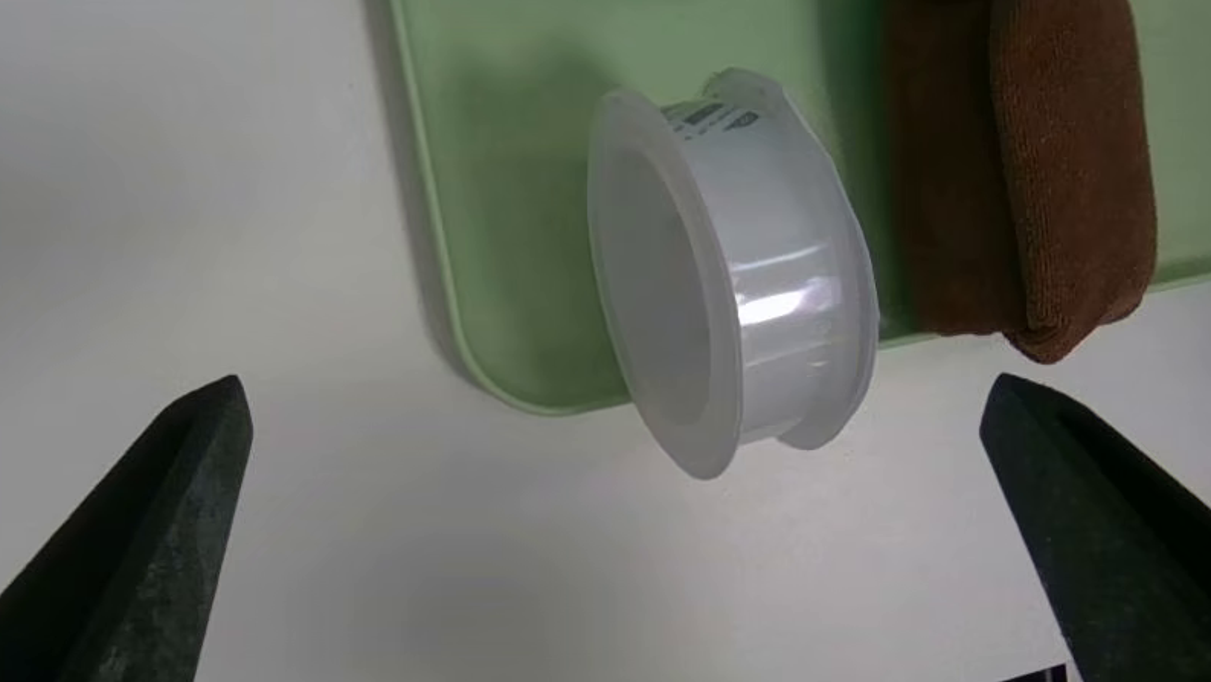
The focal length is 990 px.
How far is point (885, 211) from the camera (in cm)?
34.0
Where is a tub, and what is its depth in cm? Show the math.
Position in the image: (729, 292)
Edges: (687, 101), (779, 441)
Span in the image = sqrt((779 - 687)^2 + (441 - 101)^2) = 352 px
Real span: about 8.8 cm
Depth = focal length * real span / span in the image = 990 * 8.8 / 352 = 24.8 cm
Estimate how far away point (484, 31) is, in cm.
30.6
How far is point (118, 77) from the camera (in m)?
0.288
